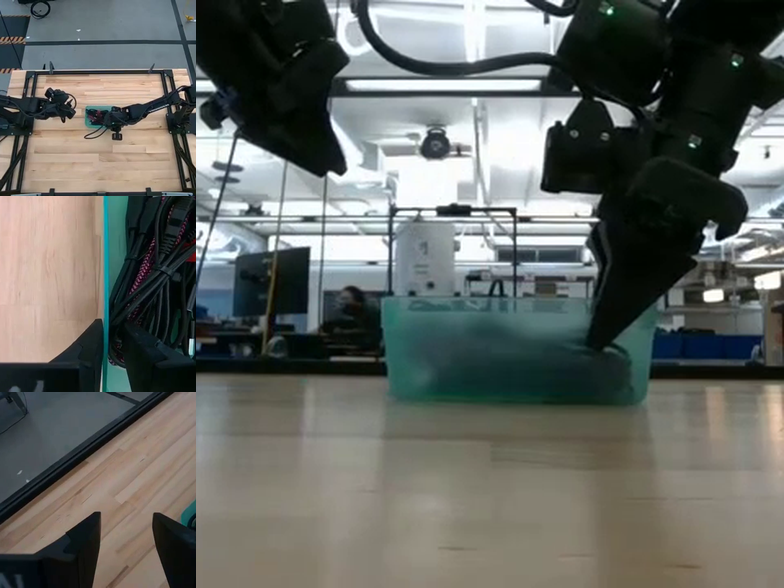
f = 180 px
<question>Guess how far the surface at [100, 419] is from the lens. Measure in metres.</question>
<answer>2.128 meters</answer>
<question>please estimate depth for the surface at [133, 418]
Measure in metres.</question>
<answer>0.459 meters</answer>
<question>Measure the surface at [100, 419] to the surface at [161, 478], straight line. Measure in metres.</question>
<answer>1.966 meters</answer>
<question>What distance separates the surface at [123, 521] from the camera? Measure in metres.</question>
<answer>0.314 meters</answer>
